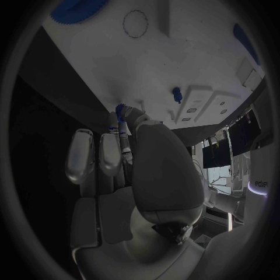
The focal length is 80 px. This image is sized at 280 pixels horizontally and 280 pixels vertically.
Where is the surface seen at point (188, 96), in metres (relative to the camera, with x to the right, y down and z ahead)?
(0.091, -0.062, 0.116)

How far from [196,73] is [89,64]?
145 mm

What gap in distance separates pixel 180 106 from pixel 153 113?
6.1cm

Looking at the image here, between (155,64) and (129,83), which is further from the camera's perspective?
(129,83)

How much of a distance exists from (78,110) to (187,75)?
21.0 cm

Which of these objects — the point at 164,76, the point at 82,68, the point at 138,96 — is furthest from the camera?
the point at 138,96

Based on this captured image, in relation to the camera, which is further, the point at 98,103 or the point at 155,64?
the point at 98,103

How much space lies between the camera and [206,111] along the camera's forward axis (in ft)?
0.503

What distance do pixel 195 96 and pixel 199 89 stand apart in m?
0.016

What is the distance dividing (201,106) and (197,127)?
0.507 feet

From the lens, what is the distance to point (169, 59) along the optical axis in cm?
7.2

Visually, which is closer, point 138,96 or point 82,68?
point 82,68

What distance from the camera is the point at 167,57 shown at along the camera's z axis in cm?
6.9

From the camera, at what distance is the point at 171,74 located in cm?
9.0

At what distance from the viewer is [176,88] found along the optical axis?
4.33 inches

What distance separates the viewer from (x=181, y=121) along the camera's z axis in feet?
0.645

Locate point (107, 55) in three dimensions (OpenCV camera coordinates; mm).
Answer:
(-35, -77, 66)

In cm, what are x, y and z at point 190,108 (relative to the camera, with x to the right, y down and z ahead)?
(11.5, -5.5, 14.6)

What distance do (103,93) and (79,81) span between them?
43 mm

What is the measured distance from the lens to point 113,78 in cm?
9.4

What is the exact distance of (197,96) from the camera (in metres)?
0.112

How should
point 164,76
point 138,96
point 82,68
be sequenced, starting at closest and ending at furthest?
1. point 82,68
2. point 164,76
3. point 138,96

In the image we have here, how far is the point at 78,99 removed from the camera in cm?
11.2
